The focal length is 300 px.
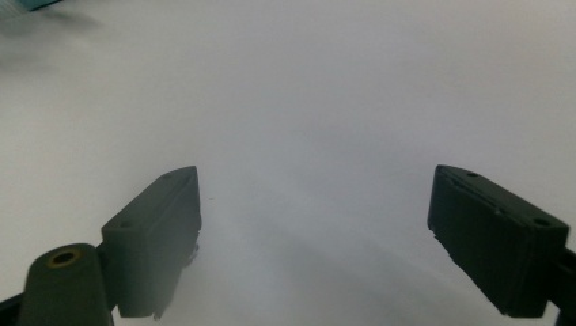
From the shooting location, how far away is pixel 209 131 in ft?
0.60

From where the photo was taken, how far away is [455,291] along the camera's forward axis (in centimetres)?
11.6

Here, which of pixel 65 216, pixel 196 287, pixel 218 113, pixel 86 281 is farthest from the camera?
pixel 218 113

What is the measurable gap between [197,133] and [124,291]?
0.13m

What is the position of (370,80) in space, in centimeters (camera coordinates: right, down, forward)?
(5.7, -5.7, 20.1)

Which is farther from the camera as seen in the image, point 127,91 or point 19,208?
point 127,91

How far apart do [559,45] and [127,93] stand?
31.0 cm

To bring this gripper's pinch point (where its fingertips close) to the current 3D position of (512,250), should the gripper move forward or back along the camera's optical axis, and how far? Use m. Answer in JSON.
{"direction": "back", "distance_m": 0.047}

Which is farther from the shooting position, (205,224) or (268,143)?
(268,143)

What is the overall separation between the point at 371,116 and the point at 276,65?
0.278 ft

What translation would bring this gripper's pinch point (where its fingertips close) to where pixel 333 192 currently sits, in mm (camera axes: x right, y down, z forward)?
(15, 6, 37)

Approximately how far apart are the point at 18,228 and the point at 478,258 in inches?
8.05

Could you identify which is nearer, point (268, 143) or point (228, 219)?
point (228, 219)

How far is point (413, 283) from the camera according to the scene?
120mm

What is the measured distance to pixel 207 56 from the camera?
0.24 m

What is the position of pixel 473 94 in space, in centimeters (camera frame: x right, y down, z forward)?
(11.7, -4.3, 18.3)

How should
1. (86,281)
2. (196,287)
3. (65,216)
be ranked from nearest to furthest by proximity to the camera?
(86,281) → (196,287) → (65,216)

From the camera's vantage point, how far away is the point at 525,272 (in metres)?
0.06

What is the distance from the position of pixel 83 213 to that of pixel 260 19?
8.32 inches

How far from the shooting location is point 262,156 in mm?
168

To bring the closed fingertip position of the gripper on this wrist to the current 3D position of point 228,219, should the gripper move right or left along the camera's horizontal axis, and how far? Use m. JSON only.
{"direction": "left", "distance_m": 0.038}

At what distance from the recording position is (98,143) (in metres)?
0.19

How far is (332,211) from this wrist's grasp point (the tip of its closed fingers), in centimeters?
3.6

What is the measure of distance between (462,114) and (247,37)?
0.577 ft

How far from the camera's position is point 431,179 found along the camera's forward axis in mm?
149

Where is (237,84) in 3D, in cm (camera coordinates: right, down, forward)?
(-3.6, -5.6, 21.1)

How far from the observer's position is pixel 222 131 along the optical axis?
0.602ft
